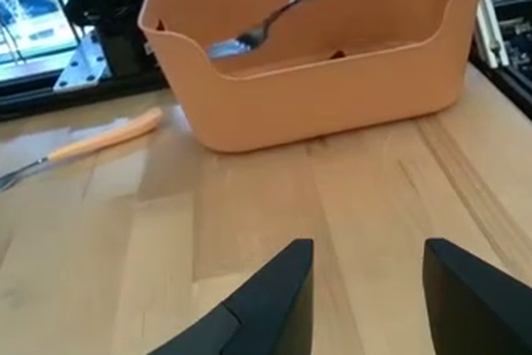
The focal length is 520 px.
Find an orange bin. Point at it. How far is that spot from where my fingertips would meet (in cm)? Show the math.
Where the fingertips would meet: at (367, 260), depth ≈ 11.0 cm
Orange bin: at (315, 42), depth ≈ 54.0 cm
Ahead = object depth − fingertip depth = 54.0 − 11.0 = 43.0 cm
Right of the fingertips ≈ -1.4 cm
Down from the fingertips ≈ -14.9 cm
Distance = √(ahead² + right² + down²) = √(43.0² + (-1.4)² + (-14.9)²) = 45.5 cm
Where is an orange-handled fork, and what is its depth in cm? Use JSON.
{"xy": [57, 155], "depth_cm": 47.4}
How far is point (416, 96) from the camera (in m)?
0.433
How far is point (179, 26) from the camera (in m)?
0.505
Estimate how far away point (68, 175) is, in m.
0.455
